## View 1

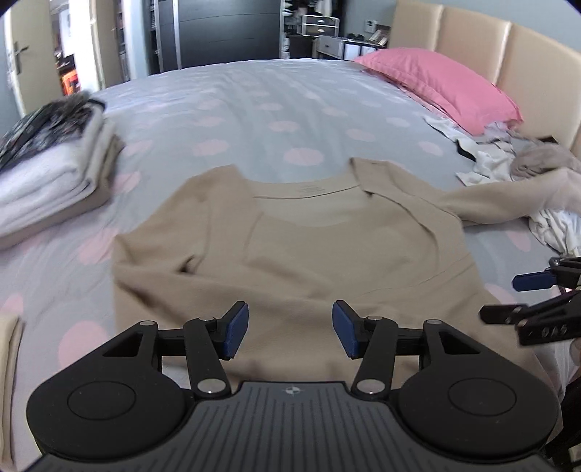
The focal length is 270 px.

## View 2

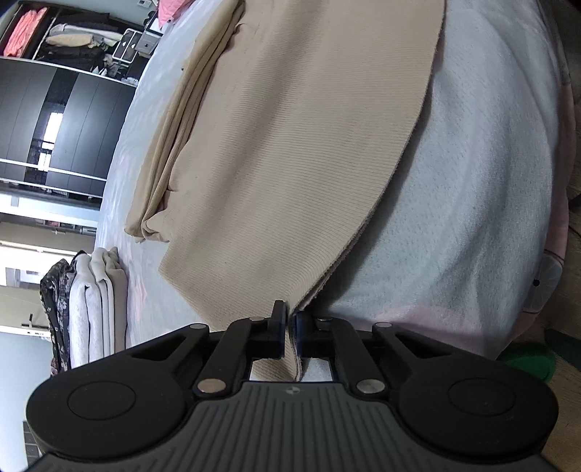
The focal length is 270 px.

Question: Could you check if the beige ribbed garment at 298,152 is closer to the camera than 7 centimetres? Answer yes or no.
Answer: No

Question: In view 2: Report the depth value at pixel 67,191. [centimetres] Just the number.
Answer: 176.3

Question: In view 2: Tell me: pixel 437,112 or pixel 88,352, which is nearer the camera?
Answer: pixel 437,112

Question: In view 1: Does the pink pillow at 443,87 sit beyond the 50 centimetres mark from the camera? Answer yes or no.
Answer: Yes

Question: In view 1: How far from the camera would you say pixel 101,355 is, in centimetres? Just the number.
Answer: 6.1

